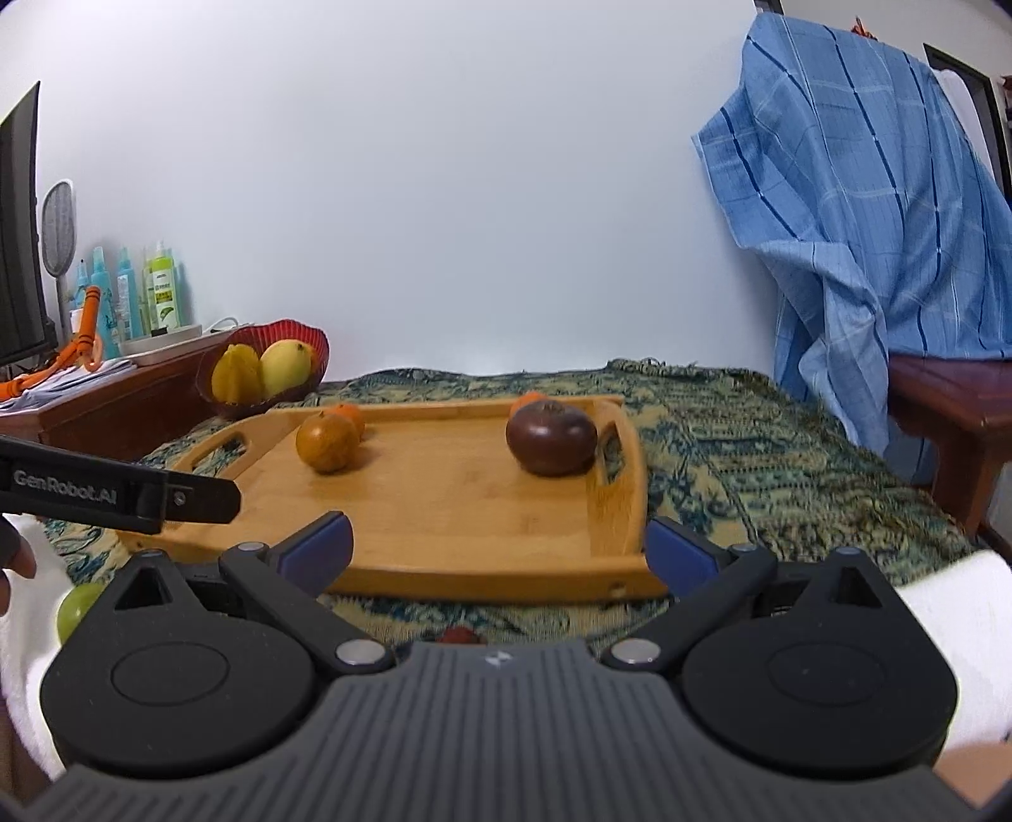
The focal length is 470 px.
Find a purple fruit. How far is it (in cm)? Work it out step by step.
Location: (550, 439)
Opposite edges: (505, 425), (595, 452)
Size in pixels = sqrt((595 - 505)^2 + (452 - 425)^2) = 94 px
Actual size ≈ 6.7 cm
Distance = focal length * actual size / size in pixels = 470 * 6.7 / 94 = 33.5 cm
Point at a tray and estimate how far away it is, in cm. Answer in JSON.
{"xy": [454, 524], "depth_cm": 28.4}
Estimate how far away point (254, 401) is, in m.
0.585
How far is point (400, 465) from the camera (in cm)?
37.0
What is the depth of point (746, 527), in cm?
25.7
